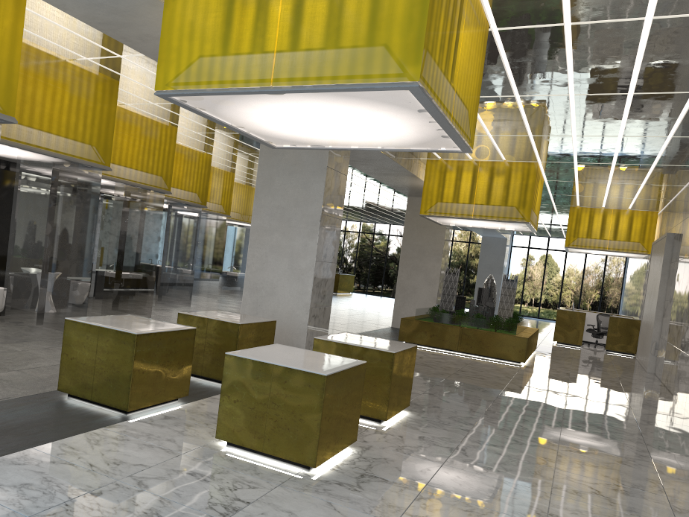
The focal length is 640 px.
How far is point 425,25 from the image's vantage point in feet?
20.9

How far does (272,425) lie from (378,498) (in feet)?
4.43

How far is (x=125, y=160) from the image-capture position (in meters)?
16.6

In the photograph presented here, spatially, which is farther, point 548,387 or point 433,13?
point 548,387

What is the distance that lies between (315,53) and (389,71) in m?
0.82

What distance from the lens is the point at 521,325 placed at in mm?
22205

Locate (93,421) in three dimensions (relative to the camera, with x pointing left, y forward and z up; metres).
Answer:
(3.15, 7.60, -2.09)

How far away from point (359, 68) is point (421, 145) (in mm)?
3050

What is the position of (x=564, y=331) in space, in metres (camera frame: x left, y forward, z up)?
(-8.99, 29.96, -3.13)

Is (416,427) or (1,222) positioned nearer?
(416,427)

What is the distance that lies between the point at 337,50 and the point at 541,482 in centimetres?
576

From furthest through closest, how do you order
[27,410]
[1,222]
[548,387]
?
[548,387]
[1,222]
[27,410]

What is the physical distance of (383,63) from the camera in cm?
648

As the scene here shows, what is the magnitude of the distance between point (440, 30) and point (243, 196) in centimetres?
2735

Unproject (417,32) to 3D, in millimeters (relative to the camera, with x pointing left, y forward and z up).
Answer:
(-657, 6392, 2133)

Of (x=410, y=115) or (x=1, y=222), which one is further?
(x=1, y=222)

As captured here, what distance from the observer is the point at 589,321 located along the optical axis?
32.9 m

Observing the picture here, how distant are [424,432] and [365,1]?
20.8ft

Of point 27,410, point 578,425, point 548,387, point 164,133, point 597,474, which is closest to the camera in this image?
point 27,410

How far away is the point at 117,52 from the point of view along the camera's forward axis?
11.6 meters

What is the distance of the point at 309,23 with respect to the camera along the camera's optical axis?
6733 millimetres

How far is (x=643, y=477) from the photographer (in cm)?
970

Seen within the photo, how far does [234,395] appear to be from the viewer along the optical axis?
7.47 meters
